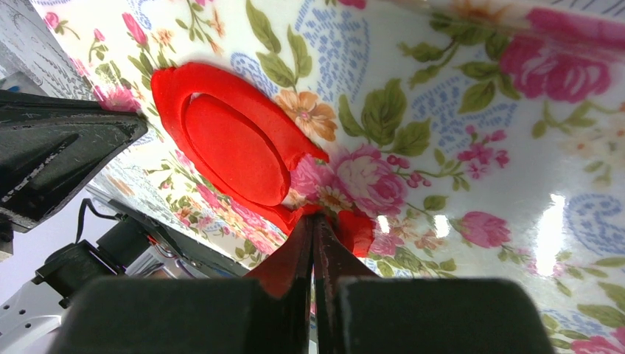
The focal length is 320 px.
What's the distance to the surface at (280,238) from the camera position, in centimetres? approximately 20.1 centimetres
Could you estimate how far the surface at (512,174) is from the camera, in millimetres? approximately 79 millimetres
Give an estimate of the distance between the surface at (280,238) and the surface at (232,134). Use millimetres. approximately 87 millimetres
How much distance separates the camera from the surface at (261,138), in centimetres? approximately 12.5 centimetres
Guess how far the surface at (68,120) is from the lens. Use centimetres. approximately 16.7 centimetres
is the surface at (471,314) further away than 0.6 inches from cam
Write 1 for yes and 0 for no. 1
